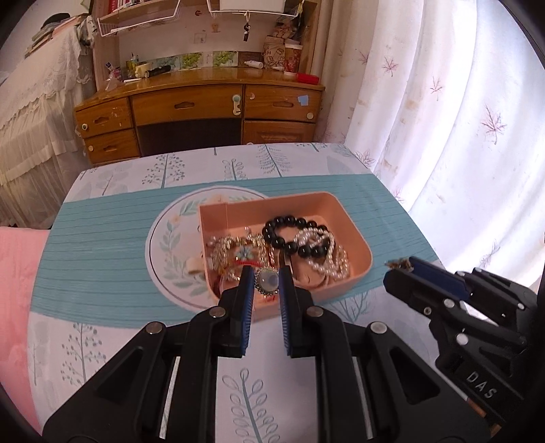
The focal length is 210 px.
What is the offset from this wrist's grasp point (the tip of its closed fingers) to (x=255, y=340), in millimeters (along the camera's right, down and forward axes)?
(-11, 87, 50)

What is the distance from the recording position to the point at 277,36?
87.4 cm

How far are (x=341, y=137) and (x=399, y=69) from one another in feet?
1.259

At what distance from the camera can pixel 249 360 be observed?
16.5 cm

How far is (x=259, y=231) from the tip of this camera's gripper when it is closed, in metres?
0.142

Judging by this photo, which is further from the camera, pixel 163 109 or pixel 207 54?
pixel 207 54

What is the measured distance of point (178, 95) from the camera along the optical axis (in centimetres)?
68.2

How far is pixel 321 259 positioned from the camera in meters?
0.225

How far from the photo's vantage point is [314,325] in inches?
2.69

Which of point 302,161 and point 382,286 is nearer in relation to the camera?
point 382,286

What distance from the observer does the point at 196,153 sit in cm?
39.7

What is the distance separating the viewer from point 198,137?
841 mm

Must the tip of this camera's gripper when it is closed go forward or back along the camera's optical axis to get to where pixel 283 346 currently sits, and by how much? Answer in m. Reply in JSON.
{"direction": "forward", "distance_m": 0.047}

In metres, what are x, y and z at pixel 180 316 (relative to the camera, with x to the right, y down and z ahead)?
(-0.091, 0.105, 0.187)

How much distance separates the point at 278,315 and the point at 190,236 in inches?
5.77

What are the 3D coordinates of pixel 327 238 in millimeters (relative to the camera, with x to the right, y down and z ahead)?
(72, 26, 241)

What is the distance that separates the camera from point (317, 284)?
0.218 metres

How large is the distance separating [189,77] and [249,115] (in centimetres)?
32.6

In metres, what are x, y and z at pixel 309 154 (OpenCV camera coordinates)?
(0.090, -0.129, 0.426)

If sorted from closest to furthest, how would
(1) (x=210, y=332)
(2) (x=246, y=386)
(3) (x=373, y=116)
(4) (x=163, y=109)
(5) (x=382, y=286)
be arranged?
(1) (x=210, y=332)
(2) (x=246, y=386)
(5) (x=382, y=286)
(3) (x=373, y=116)
(4) (x=163, y=109)

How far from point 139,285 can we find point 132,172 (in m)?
0.244

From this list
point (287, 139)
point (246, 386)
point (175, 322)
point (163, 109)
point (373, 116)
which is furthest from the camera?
point (287, 139)

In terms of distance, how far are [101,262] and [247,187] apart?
0.251 meters

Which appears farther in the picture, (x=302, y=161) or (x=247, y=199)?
(x=302, y=161)

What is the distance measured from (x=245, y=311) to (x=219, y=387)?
142 mm

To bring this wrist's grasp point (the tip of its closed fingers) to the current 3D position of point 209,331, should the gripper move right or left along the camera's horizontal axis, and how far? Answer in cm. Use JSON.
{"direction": "left", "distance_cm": 1.9}

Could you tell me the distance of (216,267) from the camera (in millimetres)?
219
